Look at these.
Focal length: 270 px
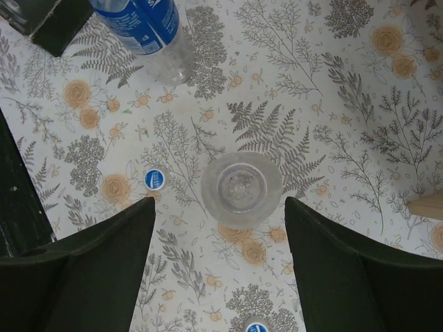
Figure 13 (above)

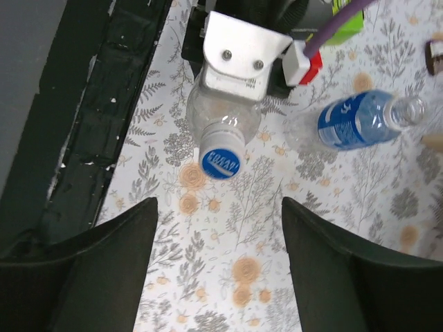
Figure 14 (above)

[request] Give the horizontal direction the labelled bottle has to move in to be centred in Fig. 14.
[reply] left
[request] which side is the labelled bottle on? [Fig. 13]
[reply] left
